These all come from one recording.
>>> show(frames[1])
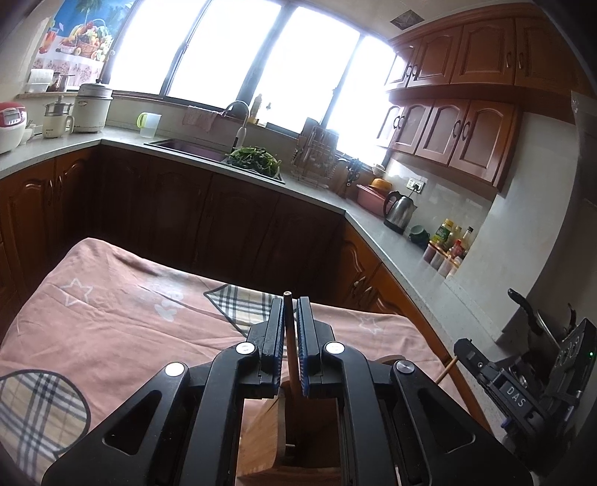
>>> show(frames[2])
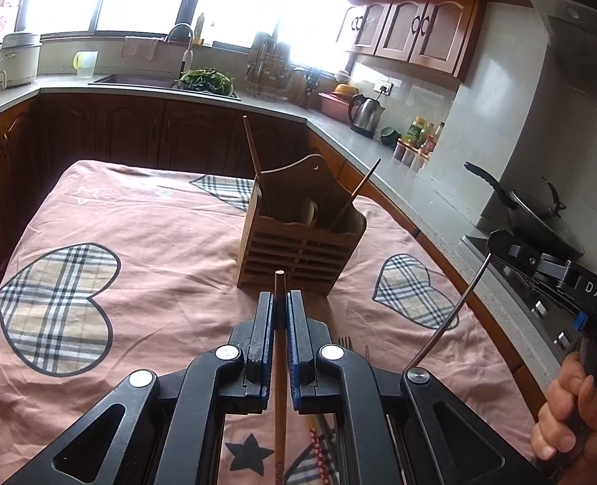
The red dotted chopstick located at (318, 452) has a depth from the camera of 22 centimetres.
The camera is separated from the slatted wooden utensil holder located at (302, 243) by 35 centimetres.
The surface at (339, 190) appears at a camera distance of 39 centimetres.
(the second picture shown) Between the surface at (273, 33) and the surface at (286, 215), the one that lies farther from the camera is the surface at (273, 33).
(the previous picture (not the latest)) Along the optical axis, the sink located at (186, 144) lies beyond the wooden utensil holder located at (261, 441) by 118 centimetres.
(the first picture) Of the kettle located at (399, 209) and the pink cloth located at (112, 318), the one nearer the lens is the pink cloth.
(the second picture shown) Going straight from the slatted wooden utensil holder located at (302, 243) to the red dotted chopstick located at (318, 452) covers 25 centimetres.
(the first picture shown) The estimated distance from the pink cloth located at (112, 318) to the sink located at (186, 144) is 137 centimetres.
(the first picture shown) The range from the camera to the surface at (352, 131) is 171 centimetres.
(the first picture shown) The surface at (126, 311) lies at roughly 27 centimetres from the camera.
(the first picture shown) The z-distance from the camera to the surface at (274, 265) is 132 centimetres.
